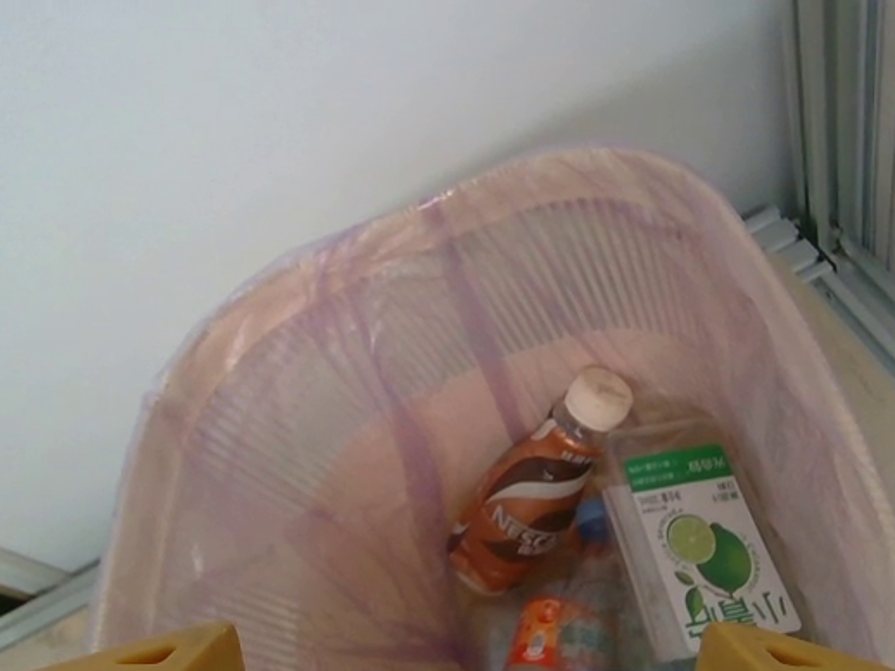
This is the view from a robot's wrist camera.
The brown bottle at column 515, row 519: how wide?
[1] 3.3 cm
[2] 7.4 cm
[3] 2.3 cm
[4] 5.0 cm
4
Tell me if the white cap at column 600, row 398 is wider than 6 cm.
[1] Yes
[2] No
2
